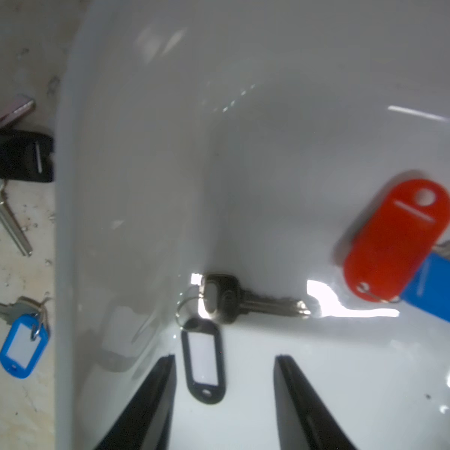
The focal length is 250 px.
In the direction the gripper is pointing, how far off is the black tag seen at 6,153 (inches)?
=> About 2.3 inches
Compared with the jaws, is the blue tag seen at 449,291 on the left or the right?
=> Right
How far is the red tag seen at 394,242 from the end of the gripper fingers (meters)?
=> About 0.076 meters
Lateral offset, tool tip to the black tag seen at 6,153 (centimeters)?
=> 10.7 centimeters left
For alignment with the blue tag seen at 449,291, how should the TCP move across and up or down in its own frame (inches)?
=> 3.3 inches right / 0.9 inches up
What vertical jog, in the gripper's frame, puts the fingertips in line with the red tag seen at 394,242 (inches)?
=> 1.5 inches up
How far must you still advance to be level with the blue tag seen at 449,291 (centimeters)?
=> About 1.4 centimeters
